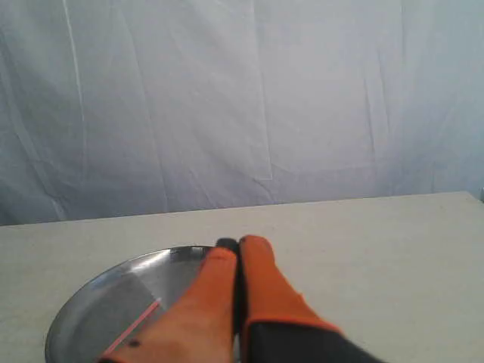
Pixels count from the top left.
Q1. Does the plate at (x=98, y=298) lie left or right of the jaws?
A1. left

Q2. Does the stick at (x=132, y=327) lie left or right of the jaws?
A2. left

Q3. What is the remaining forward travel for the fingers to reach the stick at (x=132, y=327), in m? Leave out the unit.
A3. 0.244

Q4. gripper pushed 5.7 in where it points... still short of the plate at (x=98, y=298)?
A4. Yes.

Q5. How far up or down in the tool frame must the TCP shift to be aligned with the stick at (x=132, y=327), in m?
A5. down: 0.257

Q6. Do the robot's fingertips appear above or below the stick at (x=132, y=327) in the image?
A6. Above.

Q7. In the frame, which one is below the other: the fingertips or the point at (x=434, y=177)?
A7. The fingertips.

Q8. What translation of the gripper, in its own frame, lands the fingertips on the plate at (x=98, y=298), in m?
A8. left: 0.183, down: 0.262 and forward: 0.302

